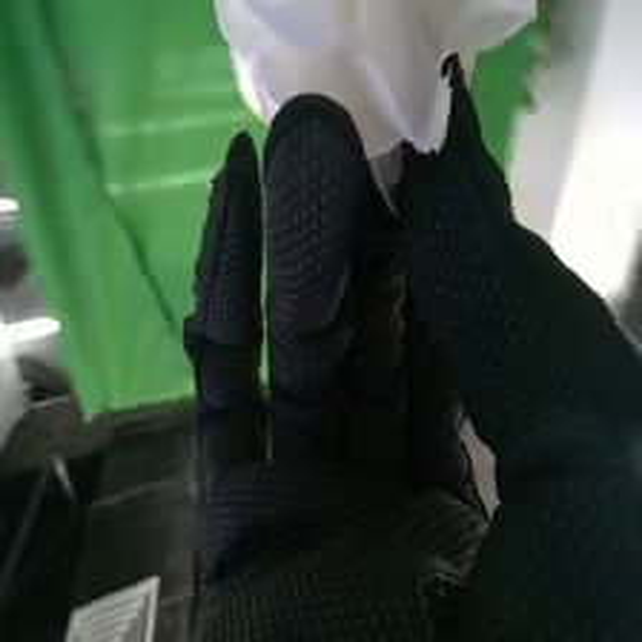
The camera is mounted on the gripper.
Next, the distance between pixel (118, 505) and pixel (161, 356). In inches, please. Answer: approximately 61.7 in
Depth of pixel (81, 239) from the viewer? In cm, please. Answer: approximately 109.5 cm
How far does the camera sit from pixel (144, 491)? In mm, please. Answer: approximately 2550 mm
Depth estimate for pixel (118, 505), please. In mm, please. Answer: approximately 2499 mm
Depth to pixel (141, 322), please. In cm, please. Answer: approximately 132.0 cm
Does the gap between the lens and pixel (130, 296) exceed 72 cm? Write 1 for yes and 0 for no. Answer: 1
